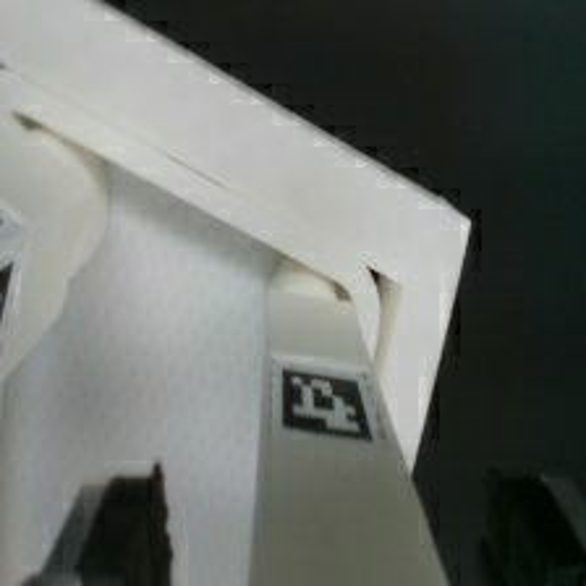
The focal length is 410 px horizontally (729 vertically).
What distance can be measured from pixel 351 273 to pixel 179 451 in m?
0.096

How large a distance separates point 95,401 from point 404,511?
0.515 feet

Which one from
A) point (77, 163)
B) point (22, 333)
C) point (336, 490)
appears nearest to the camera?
point (336, 490)

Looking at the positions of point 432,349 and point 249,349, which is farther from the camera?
point 249,349

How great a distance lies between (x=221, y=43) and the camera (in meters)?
0.165

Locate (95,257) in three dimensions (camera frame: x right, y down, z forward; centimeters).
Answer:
(-8.6, -0.7, 17.6)

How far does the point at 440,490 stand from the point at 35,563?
19.6cm

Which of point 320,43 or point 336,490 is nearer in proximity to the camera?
point 336,490

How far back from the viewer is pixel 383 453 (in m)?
0.088

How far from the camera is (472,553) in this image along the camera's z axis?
206 mm

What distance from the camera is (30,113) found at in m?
0.143

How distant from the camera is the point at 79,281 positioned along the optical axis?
7.01 inches

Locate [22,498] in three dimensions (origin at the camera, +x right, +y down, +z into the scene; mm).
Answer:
(-128, 55, 193)

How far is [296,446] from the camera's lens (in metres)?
0.076

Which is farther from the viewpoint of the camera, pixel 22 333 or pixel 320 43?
pixel 320 43

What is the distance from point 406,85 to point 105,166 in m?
0.125

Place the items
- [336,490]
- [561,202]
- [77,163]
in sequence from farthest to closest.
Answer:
[561,202], [77,163], [336,490]

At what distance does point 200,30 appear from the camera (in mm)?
164

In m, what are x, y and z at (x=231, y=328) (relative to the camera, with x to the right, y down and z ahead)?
(-0.029, 0.010, 0.183)

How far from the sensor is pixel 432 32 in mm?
168

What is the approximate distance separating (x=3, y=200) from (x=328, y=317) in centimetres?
9.4

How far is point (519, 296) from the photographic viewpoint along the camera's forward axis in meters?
0.186
